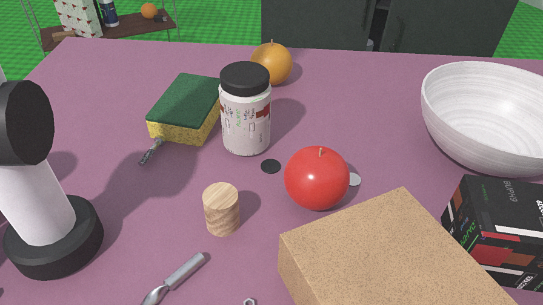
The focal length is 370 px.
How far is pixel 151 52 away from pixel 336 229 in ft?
1.655

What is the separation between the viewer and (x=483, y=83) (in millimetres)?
529

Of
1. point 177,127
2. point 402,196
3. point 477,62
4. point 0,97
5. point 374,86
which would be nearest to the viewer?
point 0,97

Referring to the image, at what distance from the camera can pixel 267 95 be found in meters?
0.428

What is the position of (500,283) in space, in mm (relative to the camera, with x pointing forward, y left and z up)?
(354, -217, -124)

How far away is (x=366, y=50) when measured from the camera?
158.9cm

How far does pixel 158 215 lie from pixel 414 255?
0.262 meters

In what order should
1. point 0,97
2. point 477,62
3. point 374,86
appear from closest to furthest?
point 0,97 < point 477,62 < point 374,86

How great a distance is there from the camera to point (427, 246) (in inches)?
12.45

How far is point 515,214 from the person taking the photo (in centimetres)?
33.0

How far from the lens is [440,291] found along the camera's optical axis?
287mm

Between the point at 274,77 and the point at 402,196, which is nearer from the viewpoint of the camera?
the point at 402,196

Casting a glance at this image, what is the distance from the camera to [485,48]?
1334mm

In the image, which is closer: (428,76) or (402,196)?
(402,196)

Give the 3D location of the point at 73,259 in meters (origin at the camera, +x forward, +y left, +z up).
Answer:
(0.345, 0.182, -0.099)

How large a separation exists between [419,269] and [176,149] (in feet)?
1.053

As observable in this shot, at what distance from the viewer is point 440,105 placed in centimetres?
52.5

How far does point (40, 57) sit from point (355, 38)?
5.962 feet

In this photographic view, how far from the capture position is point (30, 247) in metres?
0.337

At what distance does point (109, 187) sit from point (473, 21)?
1.282 m

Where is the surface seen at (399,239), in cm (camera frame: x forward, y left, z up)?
(32.0, -10.9, -7.5)

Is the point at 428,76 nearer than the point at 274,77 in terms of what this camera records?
Yes

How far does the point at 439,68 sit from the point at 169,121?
0.363 meters
